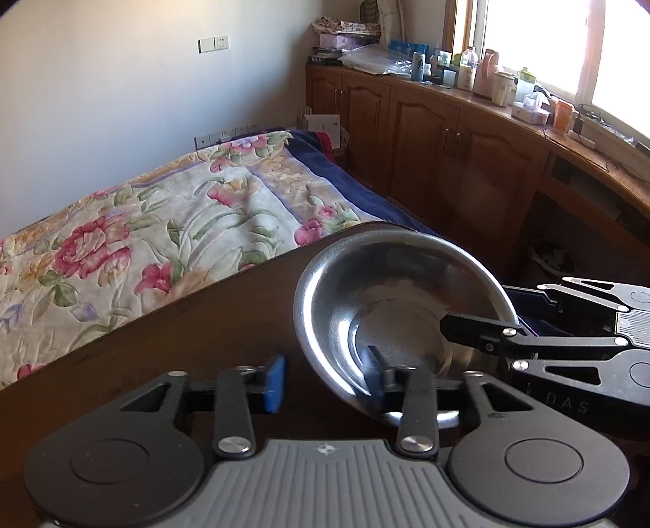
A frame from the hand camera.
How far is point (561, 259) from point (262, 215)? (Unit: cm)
about 116.2 cm
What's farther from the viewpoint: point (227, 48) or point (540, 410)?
point (227, 48)
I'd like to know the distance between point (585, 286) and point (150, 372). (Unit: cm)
about 29.6 cm
